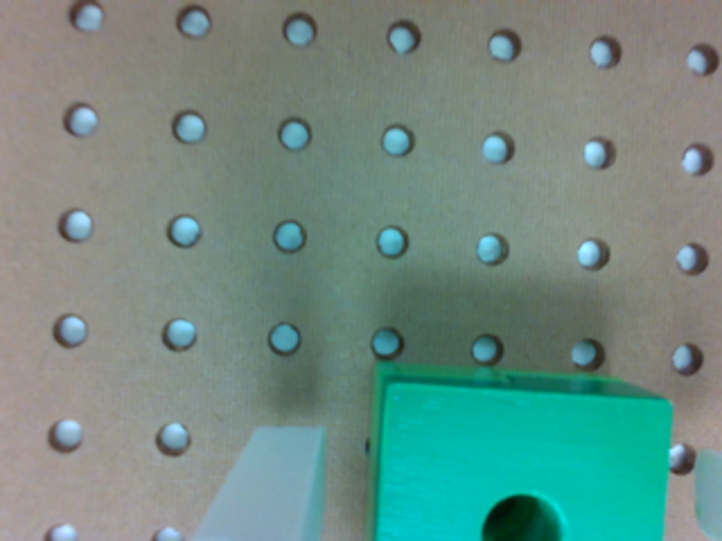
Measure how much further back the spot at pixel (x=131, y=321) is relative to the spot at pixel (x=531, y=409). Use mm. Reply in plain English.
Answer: Close to 26 mm.
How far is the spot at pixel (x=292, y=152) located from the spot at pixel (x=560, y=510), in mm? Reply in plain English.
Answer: Close to 100 mm.
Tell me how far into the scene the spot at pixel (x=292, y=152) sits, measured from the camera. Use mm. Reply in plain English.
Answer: 169 mm from the camera.
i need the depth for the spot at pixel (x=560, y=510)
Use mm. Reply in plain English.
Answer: That's 141 mm.
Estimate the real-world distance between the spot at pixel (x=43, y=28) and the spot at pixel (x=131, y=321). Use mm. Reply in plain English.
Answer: Roughly 73 mm in a straight line.
